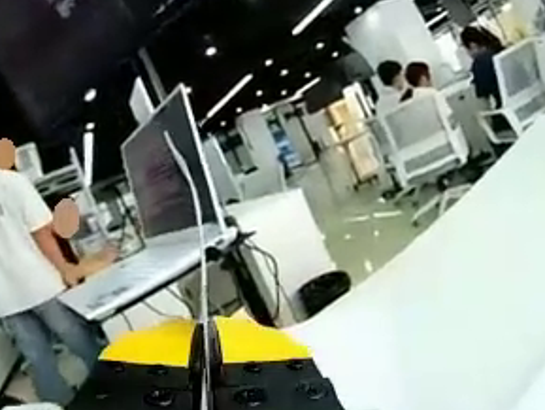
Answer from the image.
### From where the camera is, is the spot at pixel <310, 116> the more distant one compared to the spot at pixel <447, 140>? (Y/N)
Y

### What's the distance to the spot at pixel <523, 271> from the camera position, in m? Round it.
0.4

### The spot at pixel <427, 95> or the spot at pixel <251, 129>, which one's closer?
spot at pixel <427, 95>

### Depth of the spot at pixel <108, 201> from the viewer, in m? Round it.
5.0

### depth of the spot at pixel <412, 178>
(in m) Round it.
2.8

